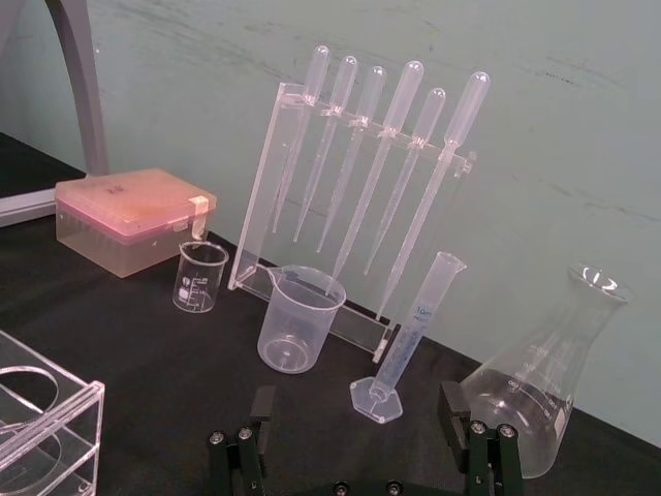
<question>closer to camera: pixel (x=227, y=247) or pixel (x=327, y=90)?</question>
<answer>pixel (x=227, y=247)</answer>
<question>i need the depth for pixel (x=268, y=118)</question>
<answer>~667 millimetres</answer>
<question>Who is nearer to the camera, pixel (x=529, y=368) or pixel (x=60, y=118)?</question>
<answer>pixel (x=529, y=368)</answer>
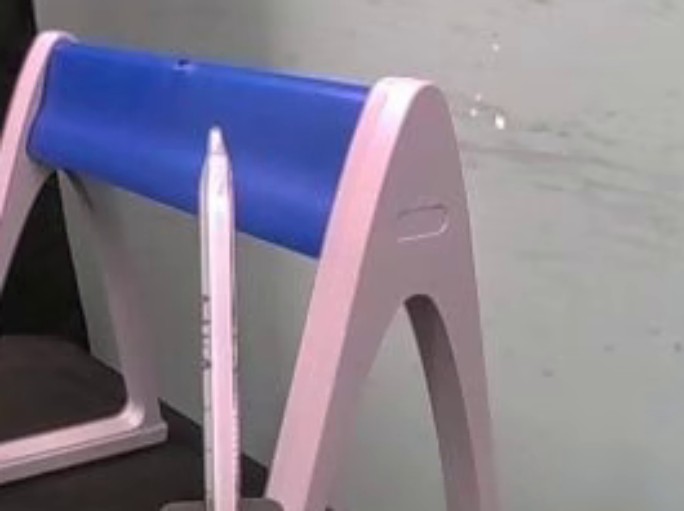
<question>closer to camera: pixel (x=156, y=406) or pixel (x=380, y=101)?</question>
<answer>pixel (x=380, y=101)</answer>
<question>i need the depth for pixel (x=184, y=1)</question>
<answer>~1101 millimetres</answer>
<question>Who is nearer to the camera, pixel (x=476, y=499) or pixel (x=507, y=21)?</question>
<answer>pixel (x=476, y=499)</answer>
